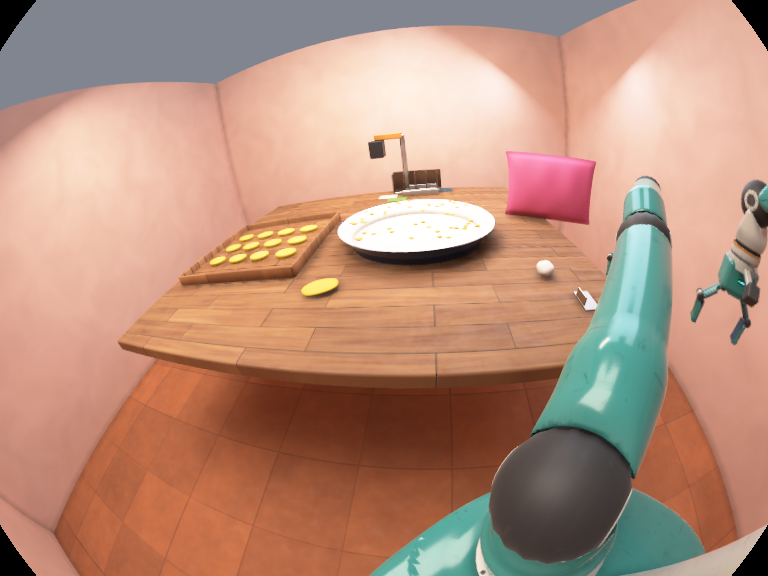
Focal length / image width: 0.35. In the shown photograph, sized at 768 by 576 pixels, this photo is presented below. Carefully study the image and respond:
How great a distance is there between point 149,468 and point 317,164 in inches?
117.27

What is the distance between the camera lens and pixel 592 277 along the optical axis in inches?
28.83

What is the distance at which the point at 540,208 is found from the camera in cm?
115.8

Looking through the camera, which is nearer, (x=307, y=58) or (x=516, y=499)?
(x=516, y=499)

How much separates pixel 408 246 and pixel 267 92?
102.58 inches

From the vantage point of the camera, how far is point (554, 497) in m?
0.099

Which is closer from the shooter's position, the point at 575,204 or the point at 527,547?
the point at 527,547

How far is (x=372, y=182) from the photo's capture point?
267.8 centimetres

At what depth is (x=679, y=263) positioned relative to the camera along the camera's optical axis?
0.927 m

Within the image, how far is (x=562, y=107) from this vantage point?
1916mm

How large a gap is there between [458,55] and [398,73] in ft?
2.023

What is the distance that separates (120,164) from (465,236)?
2.524 m

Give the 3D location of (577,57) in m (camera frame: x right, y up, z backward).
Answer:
(1.772, 2.110, -1.381)

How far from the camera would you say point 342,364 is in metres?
0.587

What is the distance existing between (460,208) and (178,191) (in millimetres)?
2471

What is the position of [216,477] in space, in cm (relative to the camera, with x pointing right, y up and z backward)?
(-81.7, -92.4, -92.0)

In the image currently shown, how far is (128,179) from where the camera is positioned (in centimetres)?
136.0

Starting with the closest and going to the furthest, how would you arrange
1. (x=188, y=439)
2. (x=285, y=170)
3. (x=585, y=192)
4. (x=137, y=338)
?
(x=137, y=338), (x=585, y=192), (x=188, y=439), (x=285, y=170)

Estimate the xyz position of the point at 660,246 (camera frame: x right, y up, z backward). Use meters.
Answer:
(0.312, 0.047, -0.191)

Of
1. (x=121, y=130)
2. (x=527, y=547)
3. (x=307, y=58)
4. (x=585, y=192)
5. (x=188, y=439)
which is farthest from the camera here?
(x=307, y=58)

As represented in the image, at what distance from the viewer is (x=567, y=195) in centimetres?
103.9

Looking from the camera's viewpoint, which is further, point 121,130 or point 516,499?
point 121,130

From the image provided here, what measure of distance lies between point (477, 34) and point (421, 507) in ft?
11.358
